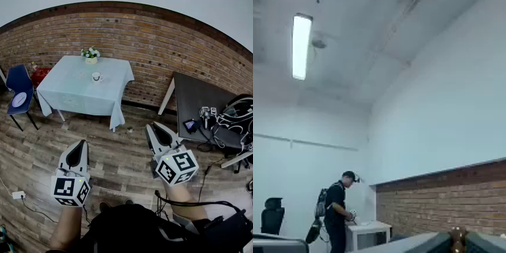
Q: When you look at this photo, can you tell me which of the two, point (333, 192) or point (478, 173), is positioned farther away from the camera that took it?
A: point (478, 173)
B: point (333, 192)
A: B
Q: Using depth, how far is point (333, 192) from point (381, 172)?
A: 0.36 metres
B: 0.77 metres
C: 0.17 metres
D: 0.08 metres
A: B
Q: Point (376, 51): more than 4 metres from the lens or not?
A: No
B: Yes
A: A
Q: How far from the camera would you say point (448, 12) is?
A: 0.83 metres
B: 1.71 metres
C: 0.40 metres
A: B
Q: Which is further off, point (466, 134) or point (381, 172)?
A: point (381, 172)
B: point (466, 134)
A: A
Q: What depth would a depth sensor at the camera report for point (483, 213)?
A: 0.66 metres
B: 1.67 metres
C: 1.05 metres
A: C
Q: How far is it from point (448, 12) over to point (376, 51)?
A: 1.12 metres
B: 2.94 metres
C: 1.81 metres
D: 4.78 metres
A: A
